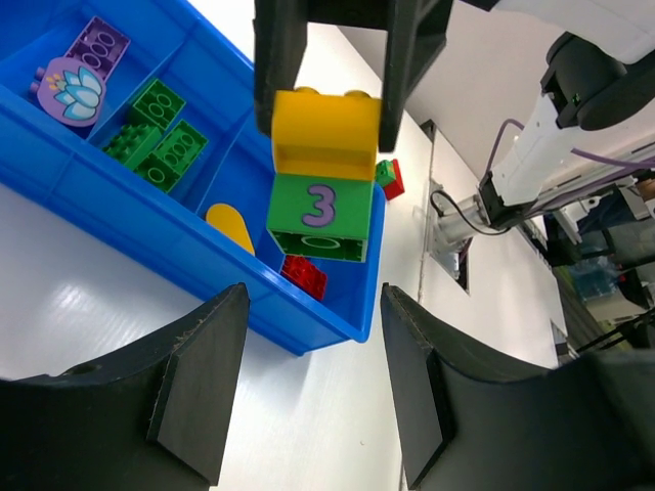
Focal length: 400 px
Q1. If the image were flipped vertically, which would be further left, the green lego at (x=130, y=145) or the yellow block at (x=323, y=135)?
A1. The green lego

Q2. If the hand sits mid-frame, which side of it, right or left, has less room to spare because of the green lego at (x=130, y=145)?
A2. Left

